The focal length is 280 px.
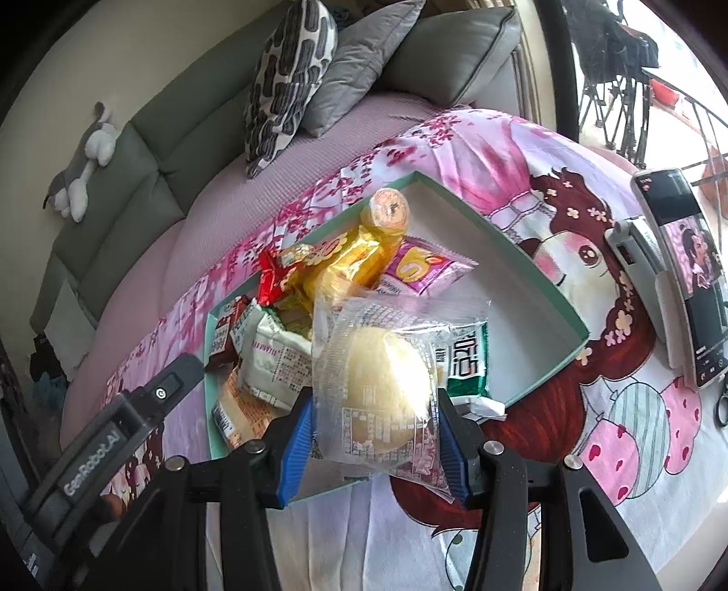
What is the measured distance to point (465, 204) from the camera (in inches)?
8.27

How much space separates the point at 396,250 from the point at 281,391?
0.431 feet

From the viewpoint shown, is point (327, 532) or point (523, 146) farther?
point (523, 146)

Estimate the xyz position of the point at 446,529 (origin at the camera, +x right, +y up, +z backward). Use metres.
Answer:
(0.047, -0.130, -0.133)

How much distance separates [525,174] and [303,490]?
0.359 m

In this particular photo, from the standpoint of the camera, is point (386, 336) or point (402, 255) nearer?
point (386, 336)

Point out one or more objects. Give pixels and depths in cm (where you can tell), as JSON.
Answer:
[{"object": "clear-wrapped bun", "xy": [378, 387]}, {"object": "box", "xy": [533, 272], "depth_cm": 16.4}, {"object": "cloth", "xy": [548, 419], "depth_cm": 14.1}]

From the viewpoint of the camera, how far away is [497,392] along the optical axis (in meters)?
0.162

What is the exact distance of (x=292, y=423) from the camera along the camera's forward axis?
0.089 m

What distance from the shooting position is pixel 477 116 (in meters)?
0.316

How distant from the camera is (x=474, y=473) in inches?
2.66

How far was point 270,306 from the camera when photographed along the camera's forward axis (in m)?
0.229

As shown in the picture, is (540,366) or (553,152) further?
(553,152)

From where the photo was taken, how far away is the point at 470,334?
149 mm

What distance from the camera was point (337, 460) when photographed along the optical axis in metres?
0.103

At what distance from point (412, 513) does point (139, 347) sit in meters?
0.585

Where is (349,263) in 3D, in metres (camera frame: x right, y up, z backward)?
(-0.015, 0.043, -0.209)

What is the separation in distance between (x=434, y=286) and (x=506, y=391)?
84 mm
